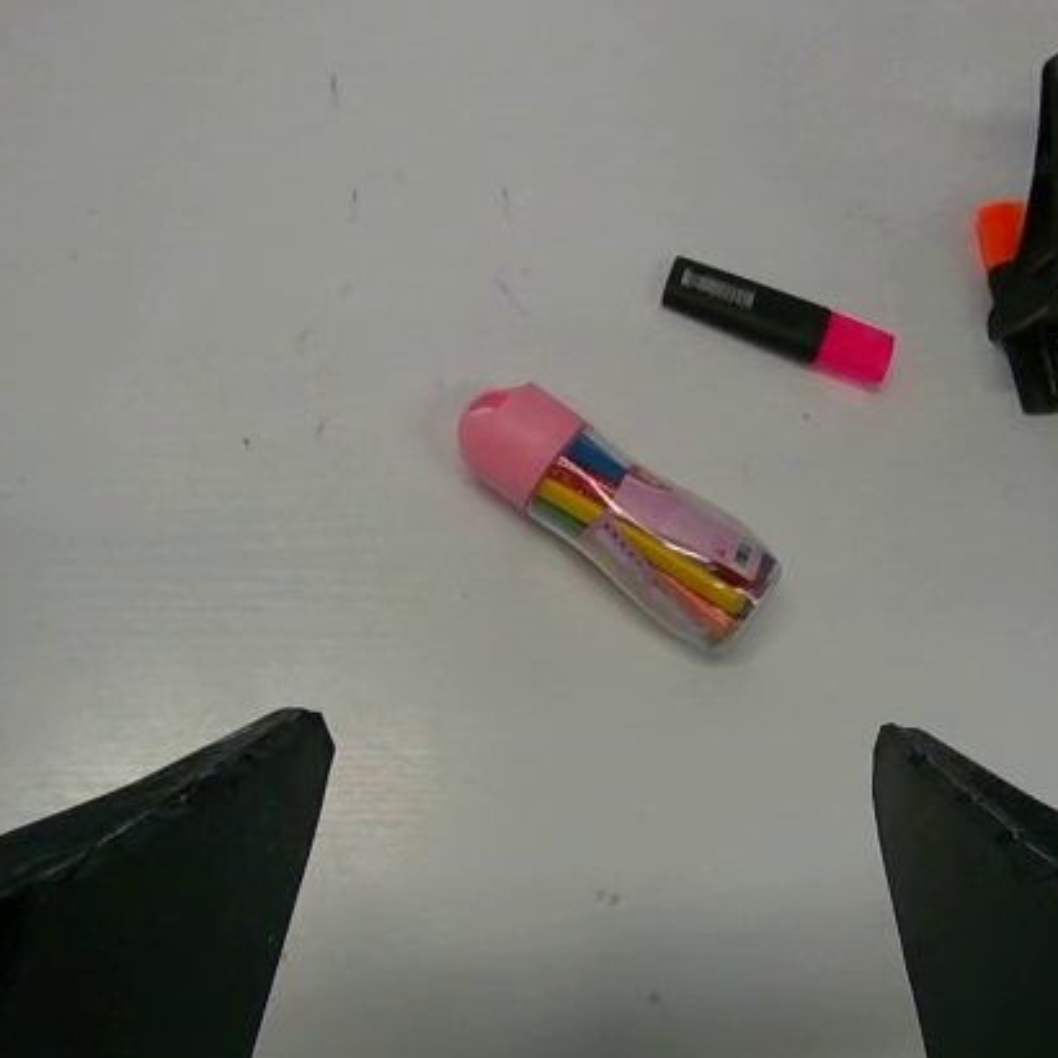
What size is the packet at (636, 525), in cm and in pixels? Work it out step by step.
True size ≈ 13.1 cm
Edge pixels: (474, 400), (751, 615)
Apparent size = sqrt((751 - 474)^2 + (615 - 400)^2) = 351 px
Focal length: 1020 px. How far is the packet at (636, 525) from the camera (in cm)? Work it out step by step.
Distance from the camera = focal length * true size / apparent size = 1020 * 13.1 / 351 = 38.1 cm
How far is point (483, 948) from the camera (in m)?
0.362
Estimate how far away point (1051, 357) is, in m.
0.466
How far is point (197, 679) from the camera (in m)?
0.361
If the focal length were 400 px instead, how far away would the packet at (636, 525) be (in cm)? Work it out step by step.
Distance from the camera = focal length * true size / apparent size = 400 * 13.1 / 351 = 14.9 cm
